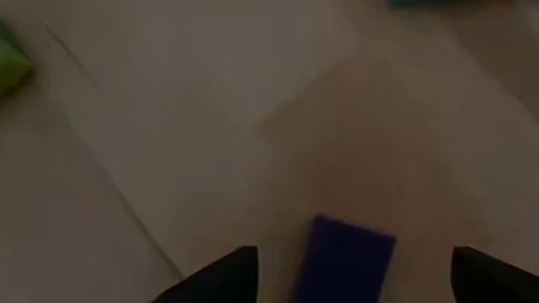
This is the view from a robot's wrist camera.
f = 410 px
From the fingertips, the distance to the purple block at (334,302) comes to 2.1 cm.
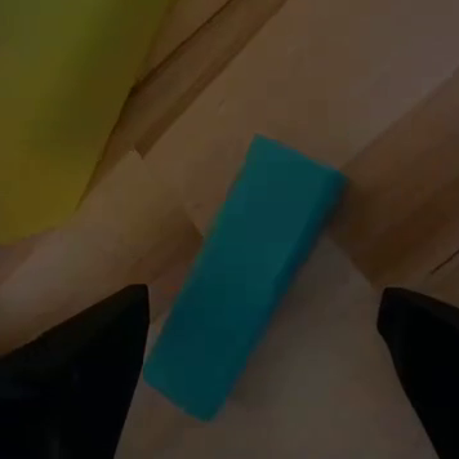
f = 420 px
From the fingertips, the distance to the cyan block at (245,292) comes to 0.7 cm.
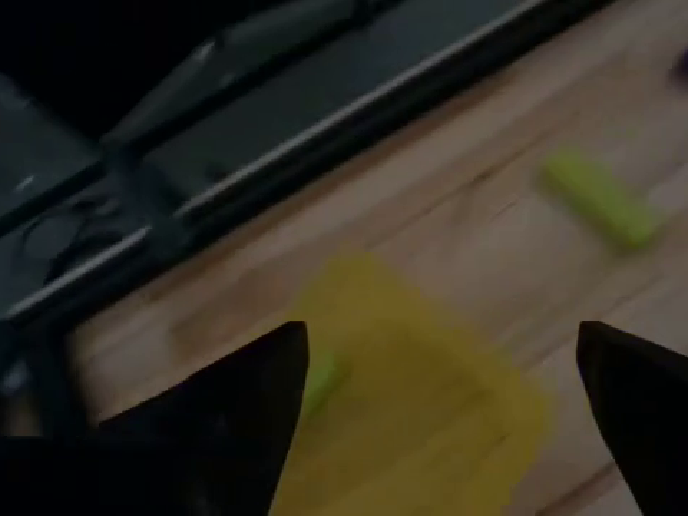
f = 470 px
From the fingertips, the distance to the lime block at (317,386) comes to 15.8 cm.
